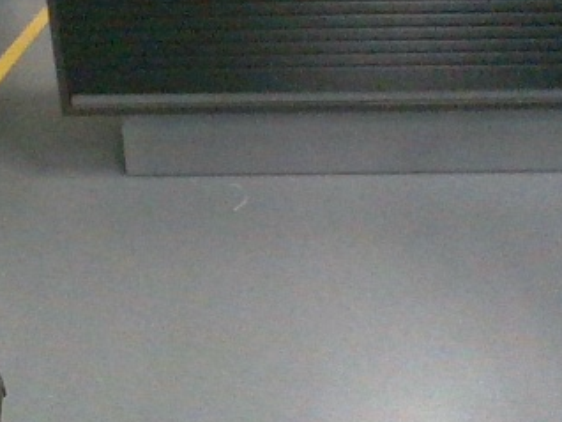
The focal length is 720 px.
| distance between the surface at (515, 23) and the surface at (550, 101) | 16 centimeters. |
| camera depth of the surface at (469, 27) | 121 centimeters. |
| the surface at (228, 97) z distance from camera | 125 centimeters. |
